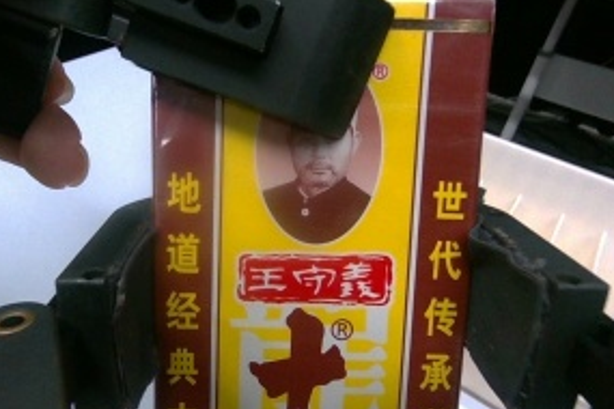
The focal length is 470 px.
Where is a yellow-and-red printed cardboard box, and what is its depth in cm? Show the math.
Location: (313, 227)
Edges: (158, 232), (466, 232)
Size in the image = 466 − 158 = 308 px
Physical size ≈ 5.4 cm
Distance = focal length × physical size ÷ size in the image = 470 × 5.4 ÷ 308 = 8.2 cm
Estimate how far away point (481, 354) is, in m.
0.081
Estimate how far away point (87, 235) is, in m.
0.348
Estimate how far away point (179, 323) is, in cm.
8.4
